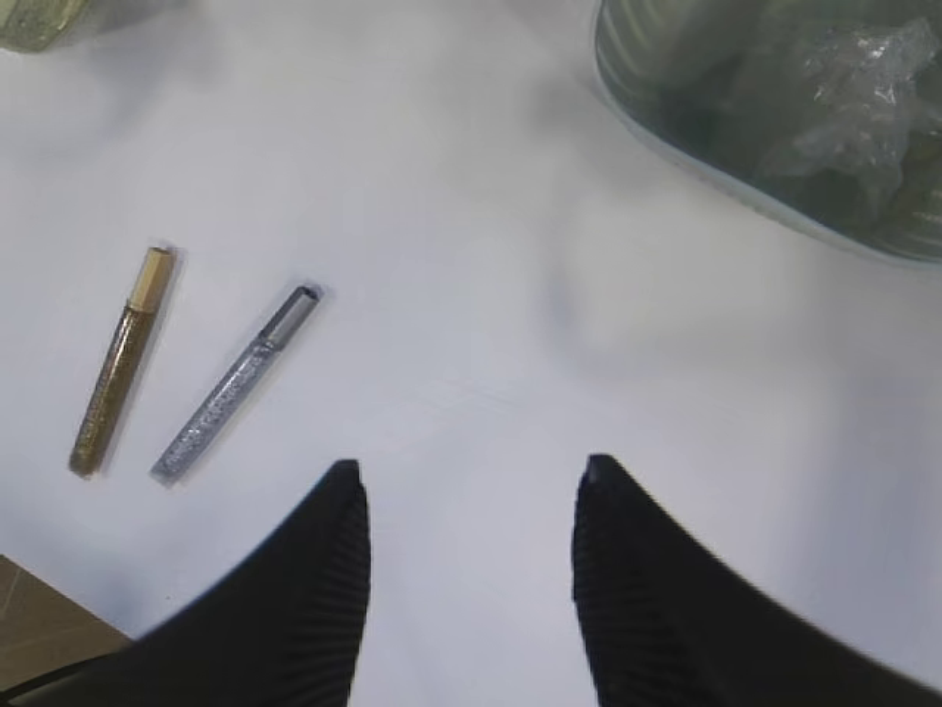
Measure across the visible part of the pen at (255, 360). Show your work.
Real size: about 13.1 cm
Endpoints: (160, 481), (311, 289)
Apparent size = sqrt((311 - 160)^2 + (481 - 289)^2) = 244 px
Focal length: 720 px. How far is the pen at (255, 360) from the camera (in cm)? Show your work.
Depth = focal length * real size / apparent size = 720 * 13.1 / 244 = 38.7 cm
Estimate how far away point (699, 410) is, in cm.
31.7
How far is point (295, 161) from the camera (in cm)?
36.1
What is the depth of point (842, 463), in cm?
30.4
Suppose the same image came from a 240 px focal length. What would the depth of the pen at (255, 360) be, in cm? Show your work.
Depth = focal length * real size / apparent size = 240 * 13.1 / 244 = 12.9 cm
